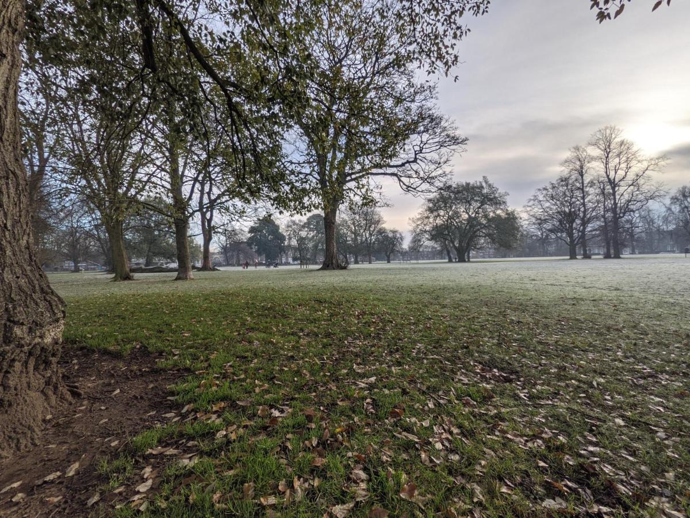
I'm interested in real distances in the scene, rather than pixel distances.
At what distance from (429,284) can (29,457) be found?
12.7m

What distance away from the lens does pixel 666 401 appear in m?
3.55

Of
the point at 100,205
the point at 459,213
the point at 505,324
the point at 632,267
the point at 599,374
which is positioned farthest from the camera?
the point at 459,213

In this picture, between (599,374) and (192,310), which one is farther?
(192,310)

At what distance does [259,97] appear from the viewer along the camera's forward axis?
5914 millimetres

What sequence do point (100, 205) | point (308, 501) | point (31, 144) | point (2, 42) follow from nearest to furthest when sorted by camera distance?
1. point (308, 501)
2. point (2, 42)
3. point (31, 144)
4. point (100, 205)

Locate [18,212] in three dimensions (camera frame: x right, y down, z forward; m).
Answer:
(-3.23, -0.46, 2.72)

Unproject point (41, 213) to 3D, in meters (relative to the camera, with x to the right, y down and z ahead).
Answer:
(-19.39, -2.88, 17.56)

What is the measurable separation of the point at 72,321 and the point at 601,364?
10309mm

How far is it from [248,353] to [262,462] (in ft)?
8.12

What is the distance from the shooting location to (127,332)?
17.5 ft

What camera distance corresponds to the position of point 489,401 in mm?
3549

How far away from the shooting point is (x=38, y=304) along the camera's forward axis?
2.81 metres

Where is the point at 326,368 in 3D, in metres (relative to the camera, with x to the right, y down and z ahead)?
(-0.28, 1.72, 4.31)

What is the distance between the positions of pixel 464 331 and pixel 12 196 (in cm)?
704

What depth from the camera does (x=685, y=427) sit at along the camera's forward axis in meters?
3.04

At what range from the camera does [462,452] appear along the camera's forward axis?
2.63 m

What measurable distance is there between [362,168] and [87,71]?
7201 millimetres

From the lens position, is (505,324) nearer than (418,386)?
No

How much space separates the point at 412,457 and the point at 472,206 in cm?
4692

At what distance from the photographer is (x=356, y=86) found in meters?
7.66

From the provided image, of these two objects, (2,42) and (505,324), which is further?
(505,324)

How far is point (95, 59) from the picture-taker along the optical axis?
6176mm
